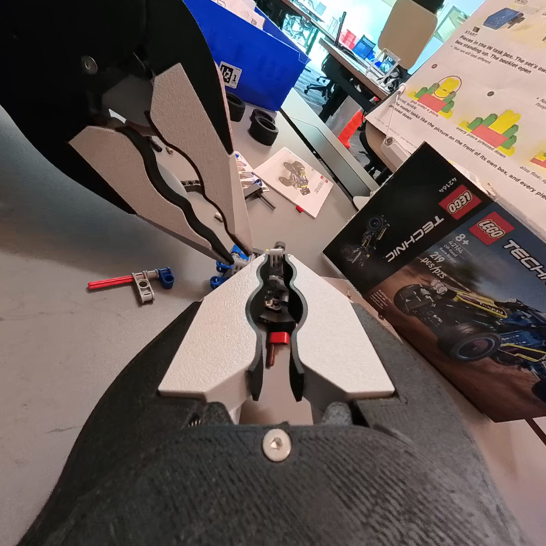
Prompt: So how far away from us is the surface at x=141, y=143 in this picture in metres?
Response: about 0.13 metres

Prompt: What's the depth to the surface at x=179, y=43 in metres?
Response: about 0.10 metres

Prompt: Distance of the surface at x=365, y=96 from the lens in metres?
Response: about 1.67 metres

Prompt: Checking: how far is the surface at x=113, y=395 from my camera right now in metres?
Response: about 0.06 metres

Prompt: How far is the surface at x=365, y=96 from the surface at x=113, y=395 in metres?
Response: about 2.15 metres

Prompt: Let me know whether the surface at x=55, y=275 is farther from the camera than 0.06 metres.
Response: yep

Prompt: Is the surface at x=366, y=191 more remote from the camera than the surface at x=0, y=65?
Response: yep

